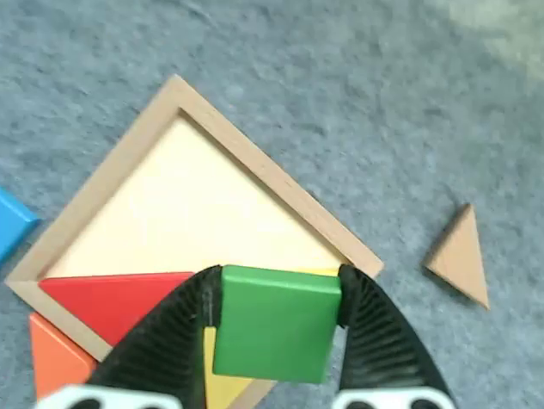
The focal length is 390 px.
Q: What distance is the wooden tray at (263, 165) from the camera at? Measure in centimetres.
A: approx. 16.8 centimetres
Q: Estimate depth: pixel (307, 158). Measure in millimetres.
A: approx. 177 millimetres
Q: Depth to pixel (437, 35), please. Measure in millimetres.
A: approx. 171 millimetres
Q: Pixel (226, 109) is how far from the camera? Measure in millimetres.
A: approx. 174 millimetres
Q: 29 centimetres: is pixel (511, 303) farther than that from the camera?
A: no
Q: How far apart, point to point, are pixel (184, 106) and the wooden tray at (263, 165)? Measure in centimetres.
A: approx. 4.2 centimetres
